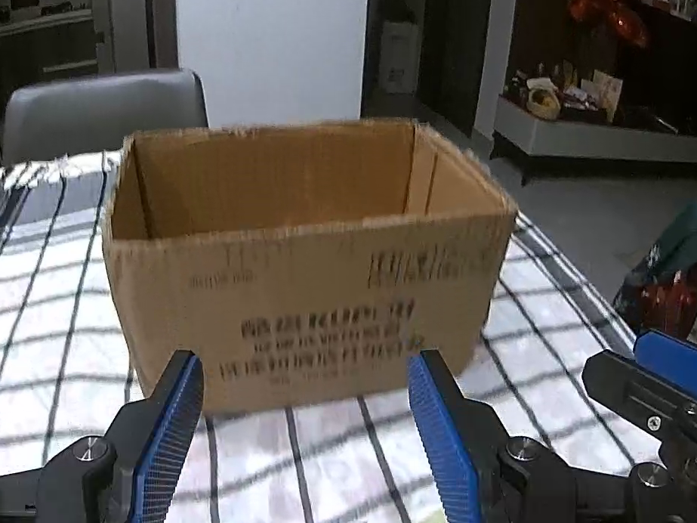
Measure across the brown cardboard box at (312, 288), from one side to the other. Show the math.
Physical size ≈ 20.1 cm
Edges: (304, 126), (319, 401)
Size in the image = sqrt((319 - 304)^2 + (401 - 126)^2) = 275 px
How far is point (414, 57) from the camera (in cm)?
333.1
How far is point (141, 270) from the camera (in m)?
0.215
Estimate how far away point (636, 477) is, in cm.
6.2
